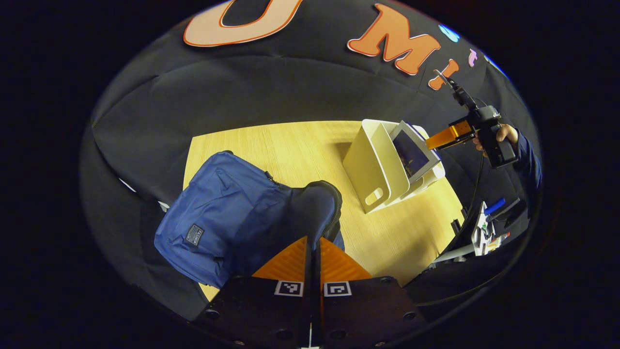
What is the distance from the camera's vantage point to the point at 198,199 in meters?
0.268

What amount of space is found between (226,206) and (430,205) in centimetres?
74.7

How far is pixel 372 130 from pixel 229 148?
48.7 centimetres

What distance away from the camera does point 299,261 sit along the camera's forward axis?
9.4 centimetres

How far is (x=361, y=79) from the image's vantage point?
422mm

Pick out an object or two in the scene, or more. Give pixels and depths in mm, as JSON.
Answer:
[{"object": "bench", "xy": [290, 145], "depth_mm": 546}, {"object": "book", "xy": [413, 153], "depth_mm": 360}, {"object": "rack", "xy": [372, 169], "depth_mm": 392}]

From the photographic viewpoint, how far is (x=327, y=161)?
0.537 m

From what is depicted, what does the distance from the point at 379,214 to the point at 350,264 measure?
0.428 metres

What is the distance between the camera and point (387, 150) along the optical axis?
16.64 inches

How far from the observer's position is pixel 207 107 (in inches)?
14.68

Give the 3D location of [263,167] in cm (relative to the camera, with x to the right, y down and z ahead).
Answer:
(-14.2, -3.3, 47.1)

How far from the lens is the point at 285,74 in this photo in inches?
14.23

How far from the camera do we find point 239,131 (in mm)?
539

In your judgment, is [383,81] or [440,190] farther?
[440,190]

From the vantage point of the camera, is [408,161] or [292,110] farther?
[292,110]

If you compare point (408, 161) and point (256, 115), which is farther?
point (256, 115)

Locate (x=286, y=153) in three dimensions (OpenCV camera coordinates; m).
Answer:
(-0.075, -0.090, 0.521)

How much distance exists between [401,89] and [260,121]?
0.634 m
